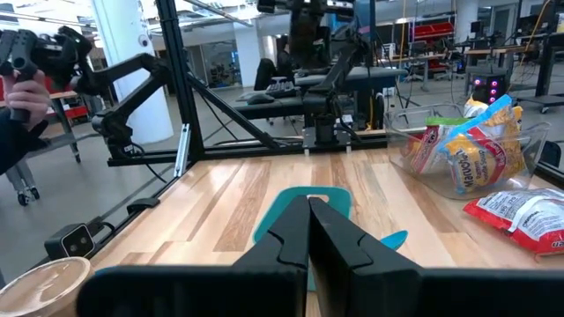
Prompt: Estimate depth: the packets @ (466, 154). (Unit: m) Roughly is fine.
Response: The packets @ (466, 154) has a depth from the camera of 0.43 metres.

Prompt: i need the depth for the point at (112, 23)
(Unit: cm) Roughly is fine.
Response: Along the camera's viewing axis, the point at (112, 23) is 333 centimetres out.

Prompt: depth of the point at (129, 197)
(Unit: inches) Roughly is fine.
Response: From the viewpoint of this photo, the point at (129, 197) is 104 inches away.

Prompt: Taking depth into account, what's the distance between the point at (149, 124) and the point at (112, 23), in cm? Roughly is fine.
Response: Measured point to point, the point at (149, 124) and the point at (112, 23) are 123 centimetres apart.

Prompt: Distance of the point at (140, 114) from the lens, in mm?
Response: The distance from the camera to the point at (140, 114) is 3533 millimetres.

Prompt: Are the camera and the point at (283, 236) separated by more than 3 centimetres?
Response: yes

